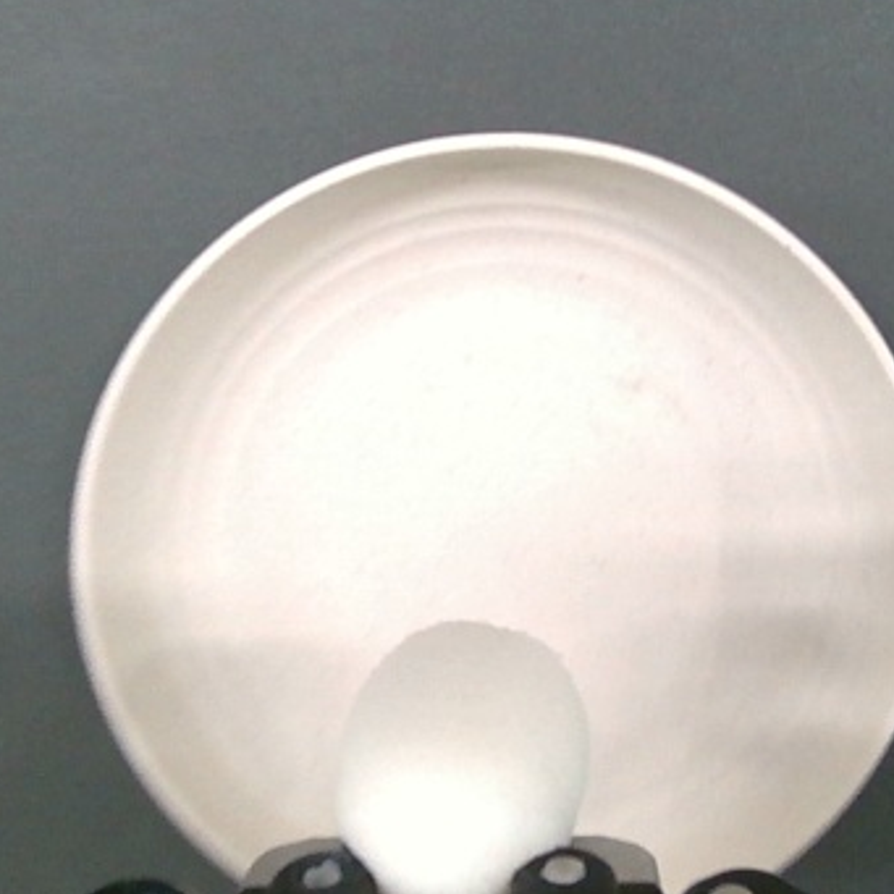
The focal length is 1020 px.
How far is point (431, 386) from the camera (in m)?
0.246
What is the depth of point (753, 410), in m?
0.249
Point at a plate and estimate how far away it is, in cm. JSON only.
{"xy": [507, 473], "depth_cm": 25.2}
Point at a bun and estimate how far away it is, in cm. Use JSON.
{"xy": [462, 777], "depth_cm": 12.5}
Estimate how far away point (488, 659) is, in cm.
14.8
